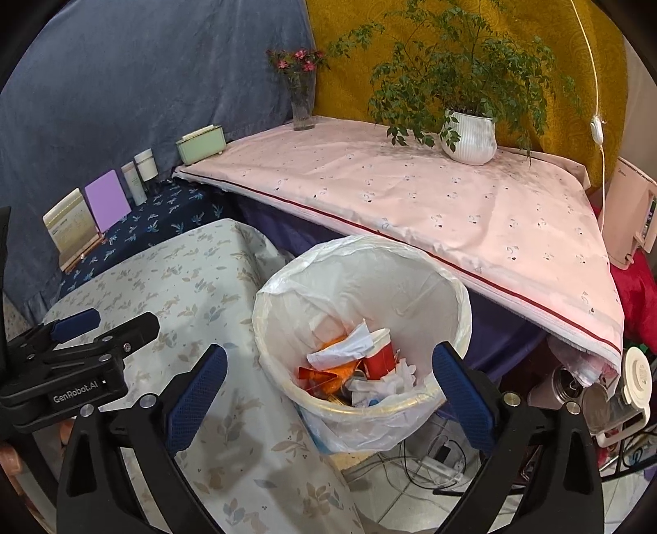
Along the depth axis, the green box located at x=201, y=143 lies beyond the potted plant located at x=468, y=139 by 29.9 cm.
In camera coordinates, the floral-cloth table located at x=197, y=287 has a depth of 35.4 cm.
By my estimate, the white-lined trash bin located at x=369, y=267 is 38.9 cm from the camera.
